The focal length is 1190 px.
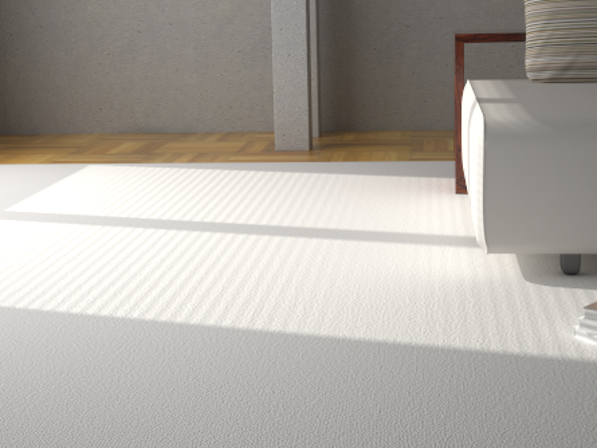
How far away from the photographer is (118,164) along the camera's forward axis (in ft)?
21.3

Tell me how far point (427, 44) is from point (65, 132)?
2.49 meters

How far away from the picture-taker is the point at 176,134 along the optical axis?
25.4ft

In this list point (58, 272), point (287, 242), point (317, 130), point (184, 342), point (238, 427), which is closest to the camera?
point (238, 427)

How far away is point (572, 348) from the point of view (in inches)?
122

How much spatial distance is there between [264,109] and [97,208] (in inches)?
108

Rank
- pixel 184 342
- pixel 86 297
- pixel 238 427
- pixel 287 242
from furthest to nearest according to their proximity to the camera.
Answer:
pixel 287 242
pixel 86 297
pixel 184 342
pixel 238 427

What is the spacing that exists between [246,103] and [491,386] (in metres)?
5.17

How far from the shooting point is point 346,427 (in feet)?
8.46

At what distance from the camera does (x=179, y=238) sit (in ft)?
14.9

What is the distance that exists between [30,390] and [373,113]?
201 inches

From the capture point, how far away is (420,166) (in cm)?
614

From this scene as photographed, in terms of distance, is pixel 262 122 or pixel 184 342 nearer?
pixel 184 342

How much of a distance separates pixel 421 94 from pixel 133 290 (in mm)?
4224

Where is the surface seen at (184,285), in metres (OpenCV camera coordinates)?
(-0.37, 0.19, 3.82)

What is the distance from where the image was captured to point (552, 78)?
487 centimetres

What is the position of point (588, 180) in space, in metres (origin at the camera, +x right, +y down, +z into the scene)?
(0.90, -0.14, 3.68)

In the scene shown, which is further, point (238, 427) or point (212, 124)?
point (212, 124)

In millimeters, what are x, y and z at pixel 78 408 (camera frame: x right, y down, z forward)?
(-502, 419, 2728)

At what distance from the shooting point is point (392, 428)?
8.41ft

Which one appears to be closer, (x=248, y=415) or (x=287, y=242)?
(x=248, y=415)

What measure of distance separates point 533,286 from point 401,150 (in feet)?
10.2

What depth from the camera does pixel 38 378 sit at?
2936mm
